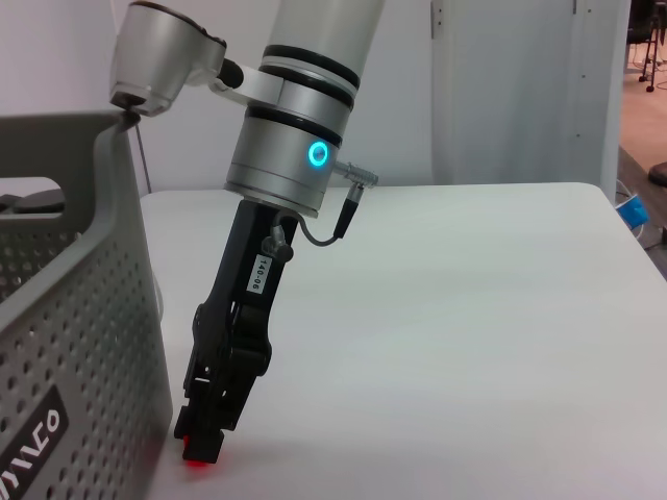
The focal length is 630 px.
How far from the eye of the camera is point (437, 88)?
0.807 m

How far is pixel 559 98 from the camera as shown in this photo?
101.5 centimetres

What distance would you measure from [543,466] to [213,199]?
0.579 m

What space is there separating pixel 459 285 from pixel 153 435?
0.303 m

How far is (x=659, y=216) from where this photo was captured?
227.7 centimetres

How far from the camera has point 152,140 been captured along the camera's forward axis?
863 mm

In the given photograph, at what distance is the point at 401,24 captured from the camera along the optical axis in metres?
0.777

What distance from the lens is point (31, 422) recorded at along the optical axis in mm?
234

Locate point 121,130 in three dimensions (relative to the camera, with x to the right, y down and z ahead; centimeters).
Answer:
(-10.1, -6.1, 31.3)

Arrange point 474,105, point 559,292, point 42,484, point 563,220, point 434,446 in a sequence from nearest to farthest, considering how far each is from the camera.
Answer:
1. point 42,484
2. point 434,446
3. point 559,292
4. point 563,220
5. point 474,105

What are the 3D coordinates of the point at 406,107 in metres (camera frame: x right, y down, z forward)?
(0.103, -0.188, 0.817)

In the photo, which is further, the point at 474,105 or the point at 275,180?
the point at 474,105

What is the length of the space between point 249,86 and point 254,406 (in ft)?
0.697

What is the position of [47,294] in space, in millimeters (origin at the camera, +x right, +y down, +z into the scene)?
(-104, 15, 238)

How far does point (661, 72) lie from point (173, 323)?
14.752 ft

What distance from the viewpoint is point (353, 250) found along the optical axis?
644 mm

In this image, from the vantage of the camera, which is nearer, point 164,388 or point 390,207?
point 164,388

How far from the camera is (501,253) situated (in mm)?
612

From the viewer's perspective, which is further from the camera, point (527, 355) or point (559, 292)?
point (559, 292)

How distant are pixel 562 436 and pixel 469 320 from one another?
14.2 cm

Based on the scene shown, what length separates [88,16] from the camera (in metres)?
0.757

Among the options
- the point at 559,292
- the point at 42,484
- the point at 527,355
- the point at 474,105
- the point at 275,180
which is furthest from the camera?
the point at 474,105

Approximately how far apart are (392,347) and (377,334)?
0.021m
